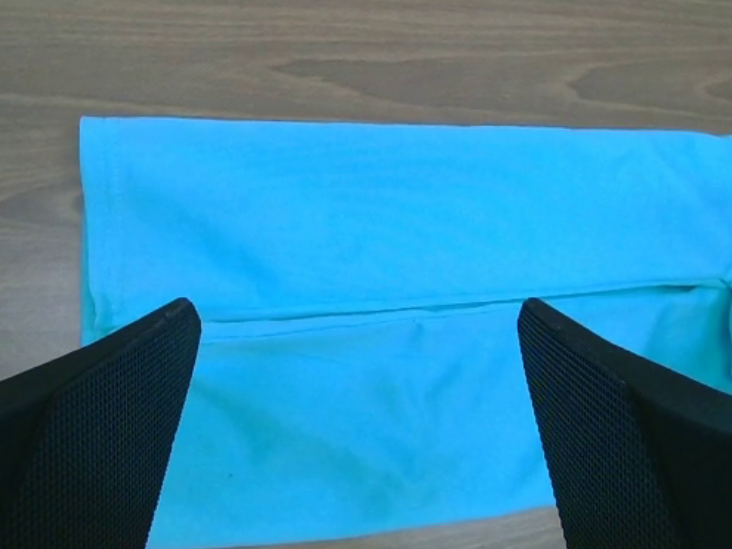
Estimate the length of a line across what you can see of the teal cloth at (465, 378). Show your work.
Actual span: about 22.0 cm
Edge pixels: (465, 128), (465, 518)
Span in pixels = 518 - 128 = 390 px
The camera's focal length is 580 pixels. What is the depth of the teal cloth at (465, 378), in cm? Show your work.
Depth = focal length * actual span / span in pixels = 580 * 22.0 / 390 = 32.7 cm
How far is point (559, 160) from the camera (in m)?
0.355
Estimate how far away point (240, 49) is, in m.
0.323
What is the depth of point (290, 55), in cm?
33.0
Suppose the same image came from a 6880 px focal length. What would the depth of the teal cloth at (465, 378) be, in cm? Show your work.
Depth = focal length * actual span / span in pixels = 6880 * 22.0 / 390 = 388.1 cm
